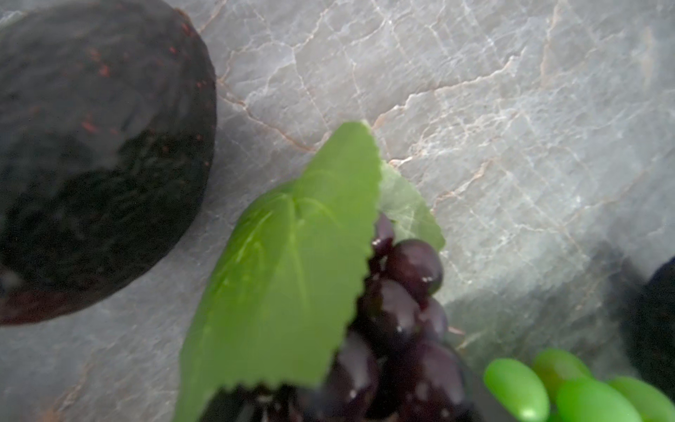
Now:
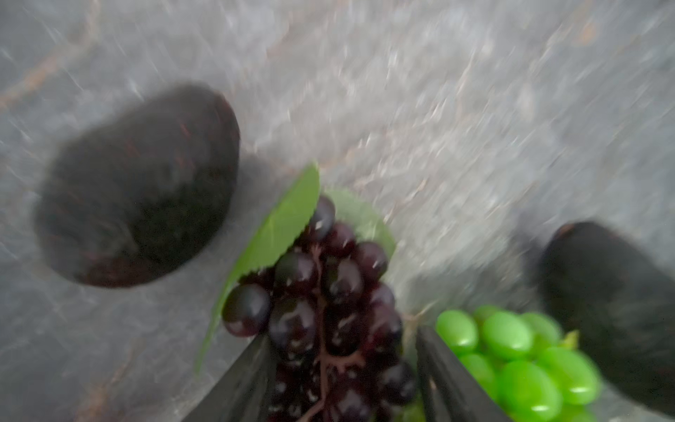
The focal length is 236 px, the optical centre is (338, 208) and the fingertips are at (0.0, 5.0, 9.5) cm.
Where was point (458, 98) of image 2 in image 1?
[547, 41]
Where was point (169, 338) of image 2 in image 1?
[133, 357]
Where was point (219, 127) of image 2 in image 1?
[175, 68]
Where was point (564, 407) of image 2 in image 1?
out of view
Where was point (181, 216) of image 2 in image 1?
[107, 220]
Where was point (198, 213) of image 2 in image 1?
[138, 212]
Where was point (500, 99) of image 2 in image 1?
[610, 45]
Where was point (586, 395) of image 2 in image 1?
out of view
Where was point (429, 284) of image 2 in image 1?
[476, 309]
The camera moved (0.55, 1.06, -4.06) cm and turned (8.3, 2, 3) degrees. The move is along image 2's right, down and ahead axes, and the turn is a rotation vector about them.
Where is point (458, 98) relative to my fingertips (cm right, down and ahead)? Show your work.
Match in image 1: (547, 41)
Lens distortion: small
With the camera's turn undone = (547, 41) rotated by (-8.3, -2, -3) degrees = (509, 82)
Parallax in x = 509 - 458 = 51 px
Pixels from centre = 509 - 338 = 171 px
Depth = (focal length * move right - pixels from centre * move ahead) / parallax = (236 * 0.55 - 171 * (-4.06)) / 51 = (129.8 - (-694.26)) / 51 = 824.06 / 51 = 16.2 cm
Right of the camera ~ 8.3 cm
Down from the camera ~ -7.0 cm
From the fingertips = (right, down, depth) - fingertips = (8.3, -7.0, 16.2) - (0.0, 5.0, 9.5) = (8.3, -12.0, 6.7) cm
Would closing now pinch that exact spot? no
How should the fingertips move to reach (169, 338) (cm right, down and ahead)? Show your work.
Match in image 1: (133, 357)
Lens distortion: small
With the camera's turn undone = (133, 357) rotated by (-8.3, -2, -3) degrees = (102, 430)
Parallax in y = 430 - 338 = 92 px
Pixels from centre = 430 - 208 = 222 px
Depth = (focal length * move down - pixels from centre * move ahead) / parallax = (236 * 1.06 - 222 * (-4.06)) / 92 = (250.16 - (-901.32)) / 92 = 1151.48 / 92 = 12.5 cm
Right of the camera ~ -8.9 cm
Down from the camera ~ 6.5 cm
From the fingertips = (right, down, depth) - fingertips = (-8.9, 6.5, 12.5) - (0.0, 5.0, 9.5) = (-8.9, 1.5, 3.0) cm
Would closing now pinch that exact spot? no
